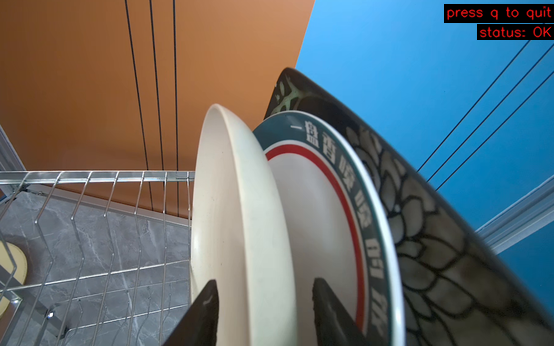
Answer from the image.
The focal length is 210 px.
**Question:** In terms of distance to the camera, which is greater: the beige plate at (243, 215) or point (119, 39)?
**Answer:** point (119, 39)

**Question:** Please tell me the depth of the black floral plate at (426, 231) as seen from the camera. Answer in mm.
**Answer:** 80

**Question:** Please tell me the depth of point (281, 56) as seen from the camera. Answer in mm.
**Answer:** 341

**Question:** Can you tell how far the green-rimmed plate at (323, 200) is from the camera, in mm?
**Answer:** 120

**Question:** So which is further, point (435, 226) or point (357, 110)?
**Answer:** point (357, 110)

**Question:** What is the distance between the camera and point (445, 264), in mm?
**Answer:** 74

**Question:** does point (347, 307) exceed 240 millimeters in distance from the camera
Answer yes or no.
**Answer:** no

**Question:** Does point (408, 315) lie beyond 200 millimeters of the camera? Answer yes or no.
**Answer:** no

